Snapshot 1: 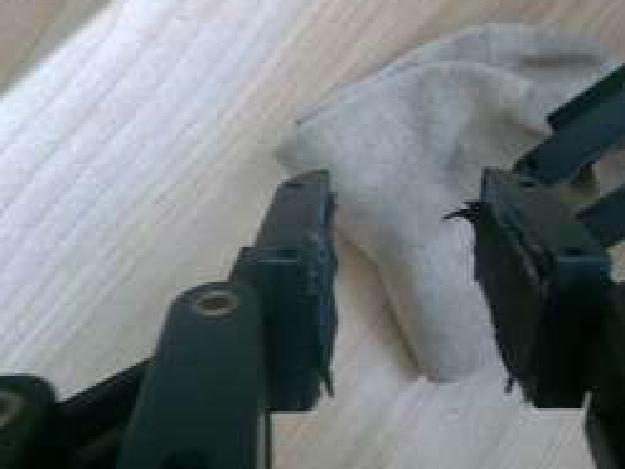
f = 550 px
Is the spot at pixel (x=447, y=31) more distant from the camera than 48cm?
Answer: no
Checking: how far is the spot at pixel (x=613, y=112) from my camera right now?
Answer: 10.5cm
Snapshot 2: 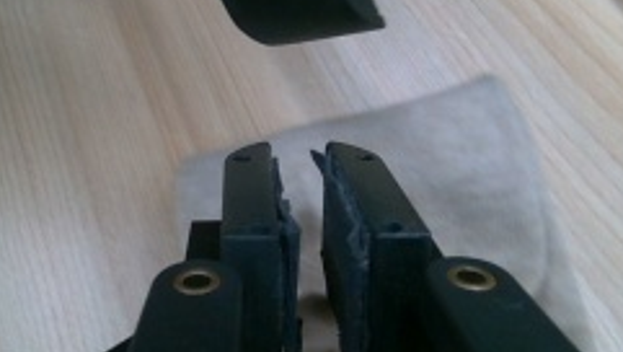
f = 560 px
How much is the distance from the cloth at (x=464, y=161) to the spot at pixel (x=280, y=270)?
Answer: 11.6cm
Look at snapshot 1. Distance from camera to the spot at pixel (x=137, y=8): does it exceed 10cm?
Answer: yes
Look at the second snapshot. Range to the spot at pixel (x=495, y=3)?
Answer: 19.6cm
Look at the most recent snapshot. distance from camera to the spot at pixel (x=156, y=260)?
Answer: 15.4cm
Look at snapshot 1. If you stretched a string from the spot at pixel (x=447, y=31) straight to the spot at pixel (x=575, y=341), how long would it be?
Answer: 15.1cm
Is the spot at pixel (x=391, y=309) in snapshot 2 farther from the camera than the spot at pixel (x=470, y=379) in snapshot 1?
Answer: no
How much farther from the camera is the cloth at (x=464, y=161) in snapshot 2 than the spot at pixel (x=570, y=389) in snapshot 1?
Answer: 9.2cm
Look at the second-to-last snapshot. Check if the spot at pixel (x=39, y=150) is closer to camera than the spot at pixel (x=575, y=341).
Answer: no
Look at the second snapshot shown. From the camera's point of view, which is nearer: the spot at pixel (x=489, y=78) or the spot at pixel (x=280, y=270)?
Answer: the spot at pixel (x=280, y=270)
